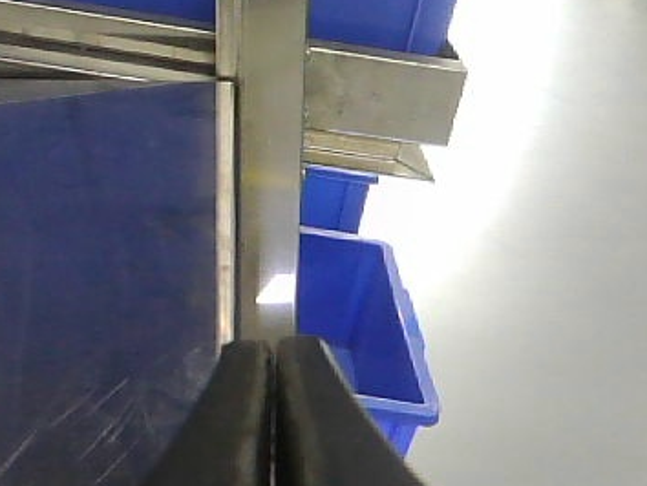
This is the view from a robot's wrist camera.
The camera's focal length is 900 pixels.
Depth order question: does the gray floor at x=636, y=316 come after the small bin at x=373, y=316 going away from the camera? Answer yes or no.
yes

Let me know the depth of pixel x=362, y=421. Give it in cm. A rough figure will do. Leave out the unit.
10

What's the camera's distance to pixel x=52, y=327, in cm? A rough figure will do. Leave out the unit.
38

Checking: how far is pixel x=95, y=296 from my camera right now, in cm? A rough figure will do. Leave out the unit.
40

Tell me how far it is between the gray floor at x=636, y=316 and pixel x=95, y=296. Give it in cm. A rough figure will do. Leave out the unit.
156

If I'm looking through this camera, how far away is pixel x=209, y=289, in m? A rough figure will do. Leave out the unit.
0.41

